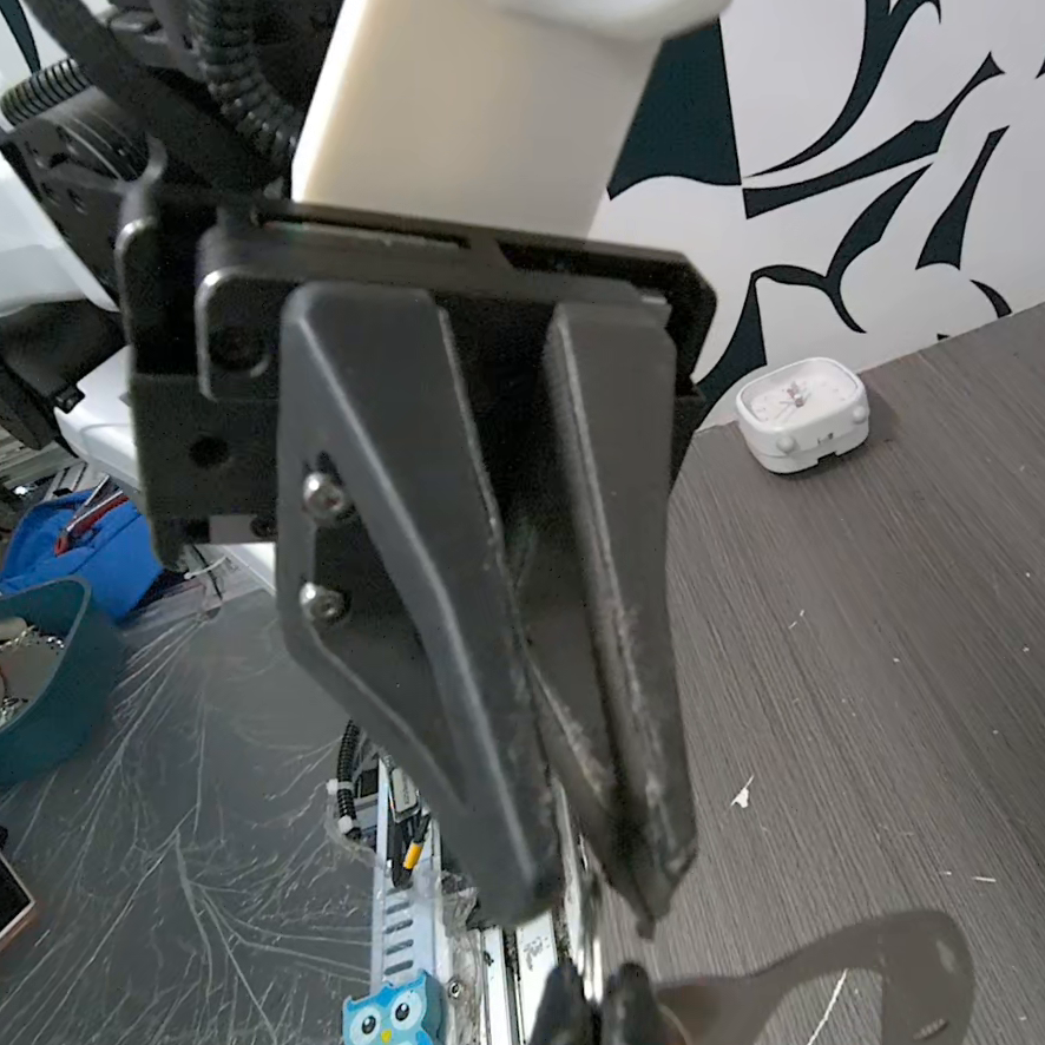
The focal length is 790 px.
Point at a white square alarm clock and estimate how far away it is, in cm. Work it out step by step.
Position in the image: (800, 412)
Opposite edges: (743, 437), (865, 386)
Size in pixels = sqrt((865 - 743)^2 + (437 - 386)^2) = 132 px
Physical size: about 9.8 cm
Distance from the camera = focal length * physical size / size in pixels = 790 * 9.8 / 132 = 58.7 cm
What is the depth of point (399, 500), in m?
0.102
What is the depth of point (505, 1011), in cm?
41.7
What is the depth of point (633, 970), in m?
0.092
